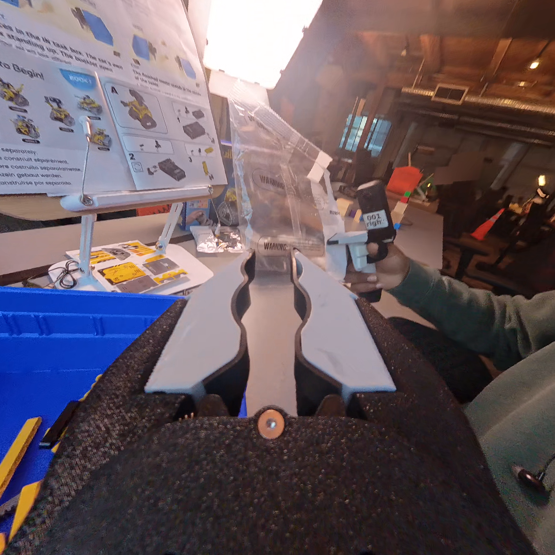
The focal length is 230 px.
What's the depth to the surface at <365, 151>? Around 3.27 meters.
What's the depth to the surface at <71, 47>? Around 0.25 meters.
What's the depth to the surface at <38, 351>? Around 0.24 meters.
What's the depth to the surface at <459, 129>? Around 4.63 meters.
